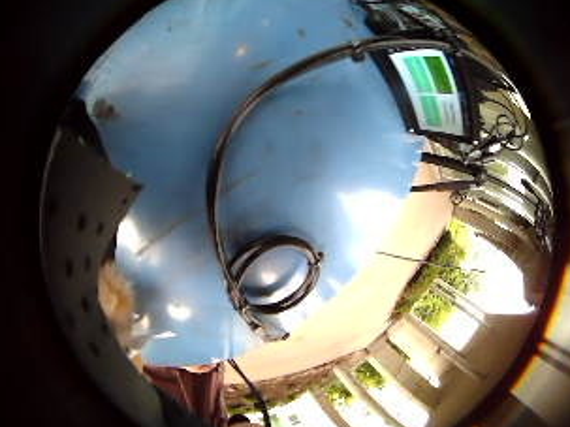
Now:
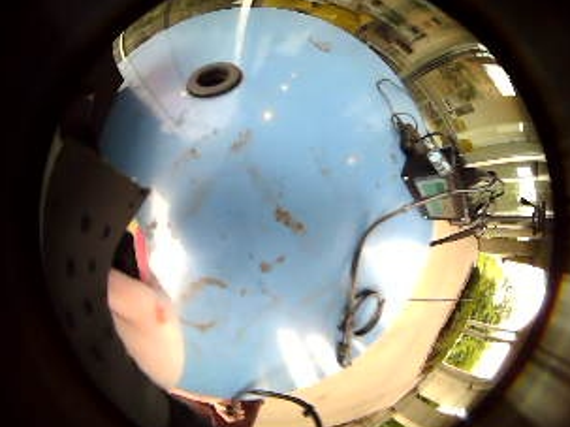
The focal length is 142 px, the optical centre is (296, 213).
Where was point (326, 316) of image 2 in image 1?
[198, 280]
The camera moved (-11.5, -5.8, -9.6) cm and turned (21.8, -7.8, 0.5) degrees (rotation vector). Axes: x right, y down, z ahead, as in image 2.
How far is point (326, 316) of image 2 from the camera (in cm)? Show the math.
Same point in image 1: (198, 280)
Lens distortion: too large to triangulate
Depth ≈ 17.7 cm
